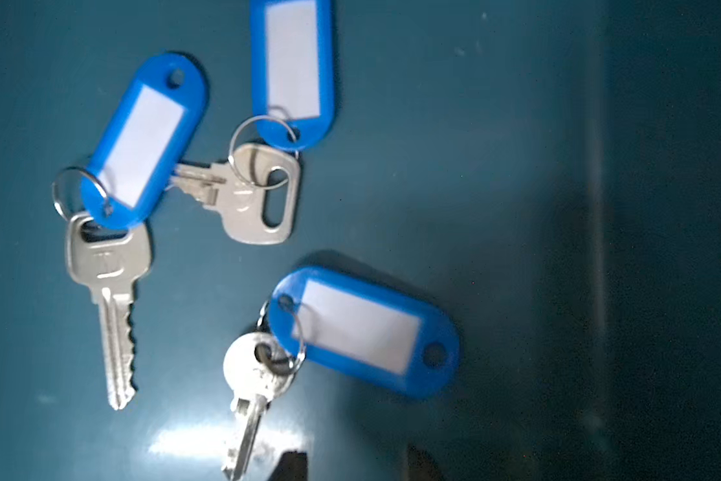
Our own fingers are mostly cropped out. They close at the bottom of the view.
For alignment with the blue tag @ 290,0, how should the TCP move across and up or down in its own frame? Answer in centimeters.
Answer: It's 1.8cm to the left and 8.5cm up.
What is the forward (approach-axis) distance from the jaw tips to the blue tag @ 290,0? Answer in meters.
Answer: About 0.068m along the axis.
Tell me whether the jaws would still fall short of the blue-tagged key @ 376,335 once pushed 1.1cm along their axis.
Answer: Yes.
